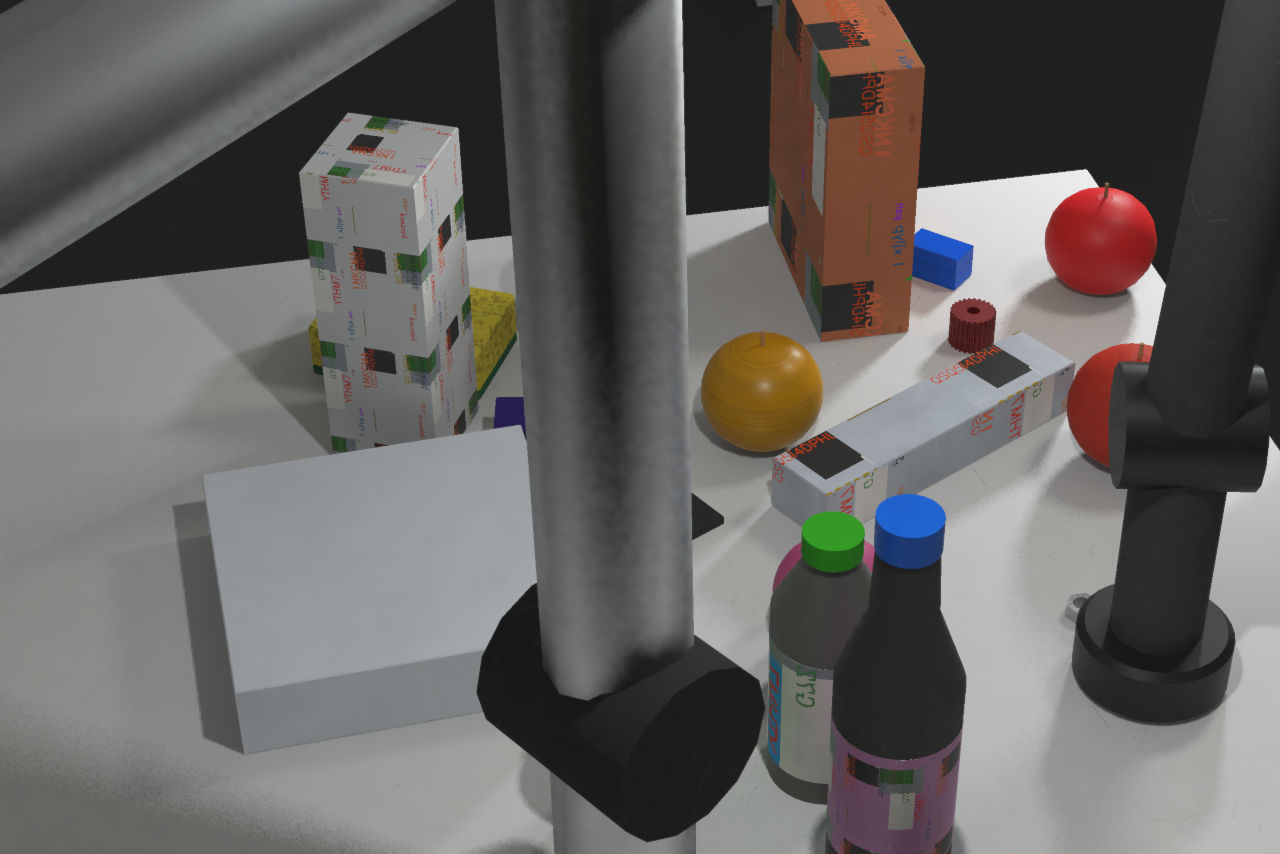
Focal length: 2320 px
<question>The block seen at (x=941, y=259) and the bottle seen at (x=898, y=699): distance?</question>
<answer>58 cm</answer>
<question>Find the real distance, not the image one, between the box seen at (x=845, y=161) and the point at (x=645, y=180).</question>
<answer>66 cm</answer>
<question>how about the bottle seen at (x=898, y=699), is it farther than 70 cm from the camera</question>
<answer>yes</answer>
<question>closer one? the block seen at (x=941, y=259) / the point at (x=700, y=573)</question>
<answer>the point at (x=700, y=573)</answer>
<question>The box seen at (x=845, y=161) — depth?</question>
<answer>142 cm</answer>
